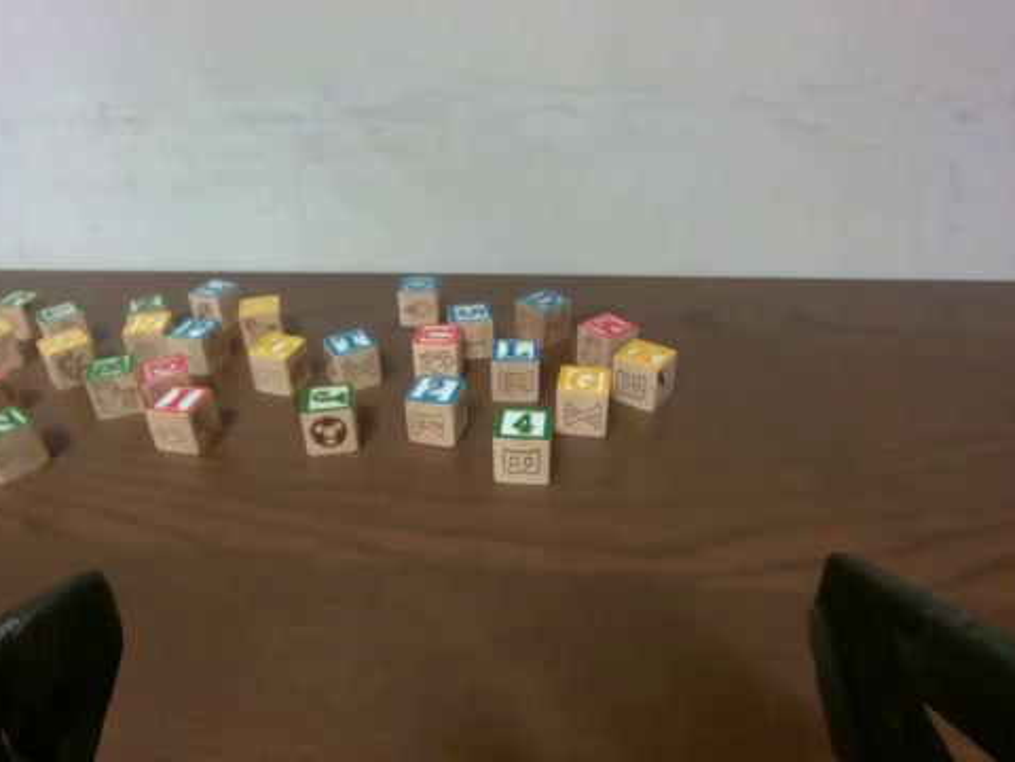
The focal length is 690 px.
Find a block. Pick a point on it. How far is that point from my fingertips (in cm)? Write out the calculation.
Where the fingertips would meet: at (450, 630), depth ~ 9.5 cm
Block: at (523, 441), depth ~ 36.2 cm
Forward = object depth - fingertip depth = 36.2 - 9.5 = 26.7 cm
Right of the fingertips ~ 3.8 cm
Down from the fingertips ~ -0.2 cm
Total distance = sqrt(forward**2 + right**2 + down**2) = sqrt(26.7**2 + 3.8**2 + (-0.2)**2) = 27.0 cm
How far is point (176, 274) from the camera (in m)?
0.665
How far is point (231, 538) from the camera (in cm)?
35.0
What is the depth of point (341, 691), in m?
0.274
